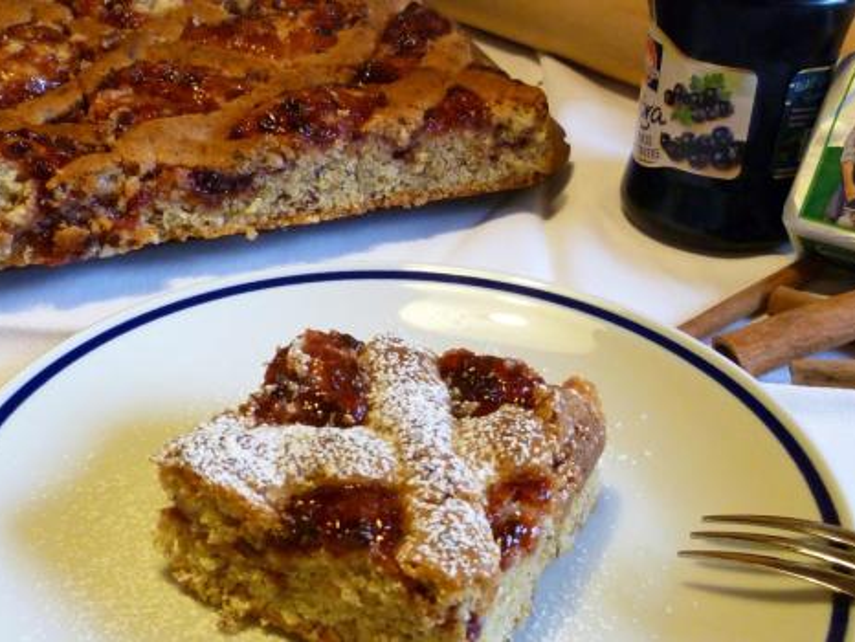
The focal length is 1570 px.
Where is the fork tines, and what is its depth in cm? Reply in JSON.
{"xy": [808, 545], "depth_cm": 32.5}
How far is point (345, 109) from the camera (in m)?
0.443
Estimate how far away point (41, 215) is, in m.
0.420
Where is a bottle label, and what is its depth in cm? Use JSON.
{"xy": [692, 112], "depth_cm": 42.8}
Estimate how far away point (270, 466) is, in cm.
32.7
